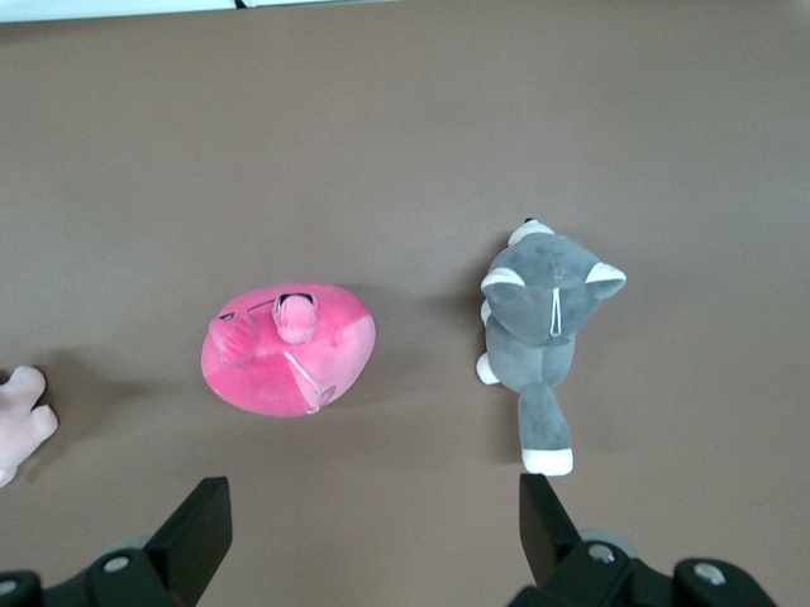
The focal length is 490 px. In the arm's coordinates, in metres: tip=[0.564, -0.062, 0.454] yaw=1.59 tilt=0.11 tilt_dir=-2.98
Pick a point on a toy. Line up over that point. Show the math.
Toy: at (287, 347)
Going straight down, the gripper lands at: (402, 348)
Offset right in the picture ~ -0.104 m
Offset up in the picture ~ 0.018 m
Picture right, in the arm's axes = (cos(yaw), sin(yaw)) = (cos(1.59), sin(1.59)) = (-0.019, 1.000)
Picture up, in the arm's axes = (-sin(yaw), cos(yaw)) = (-1.000, -0.019)
Move = offset right * picture right + offset up * picture up = -0.104 * (-0.019, 1.000) + 0.018 * (-1.000, -0.019) = (-0.016, -0.104) m
Goal = tip + move = (0.564, -0.062) + (-0.016, -0.104) = (0.548, -0.166) m
Length of the move = sqrt((-0.016)**2 + (-0.104)**2) = 0.105 m
Lined up to begin with (within 0.02 m)? 0.105 >= 0.02, so no
